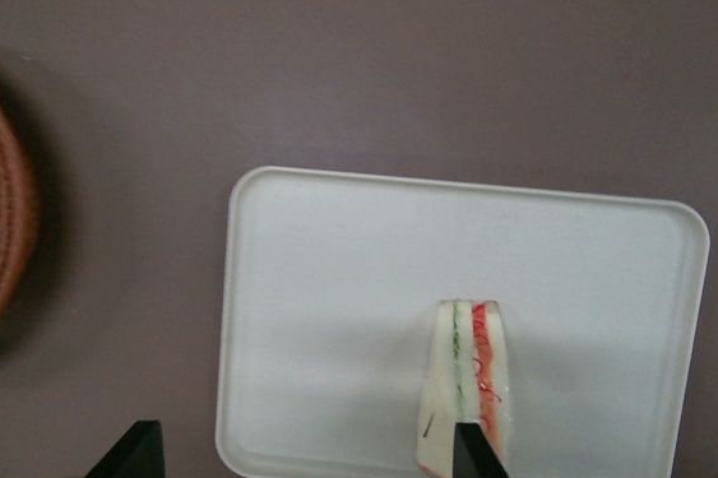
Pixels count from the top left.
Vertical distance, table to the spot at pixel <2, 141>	5.6 centimetres
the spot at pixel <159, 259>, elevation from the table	0.0 centimetres
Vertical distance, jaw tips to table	25.0 centimetres
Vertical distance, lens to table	40.6 centimetres
